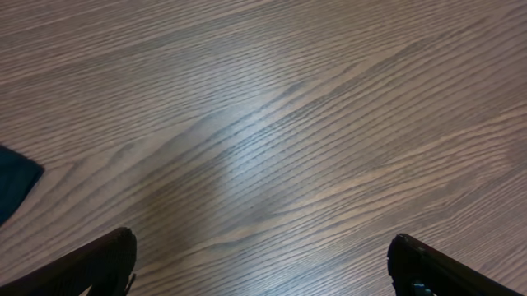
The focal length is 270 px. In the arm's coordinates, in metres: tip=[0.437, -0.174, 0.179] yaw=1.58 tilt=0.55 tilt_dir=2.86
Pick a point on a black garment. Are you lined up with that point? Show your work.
Black garment: pixel (20, 171)
Going straight down, the gripper lands at: (233, 192)
Offset right in the image ≈ -0.194 m
Offset up in the image ≈ 0.022 m
Image right, in the arm's axes = (cos(yaw), sin(yaw)) = (cos(1.58), sin(1.58)) = (-0.009, 1.000)
Image up, in the arm's axes = (-sin(yaw), cos(yaw)) = (-1.000, -0.009)
Move = offset right * image right + offset up * image up = -0.194 * (-0.009, 1.000) + 0.022 * (-1.000, -0.009) = (-0.020, -0.194) m
Target = tip + move = (0.437, -0.174) + (-0.020, -0.194) = (0.417, -0.368) m
Length of the move = sqrt((-0.020)^2 + (-0.194)^2) = 0.195 m
Lined up (within 0.02 m)? 0.195 >= 0.02, so no
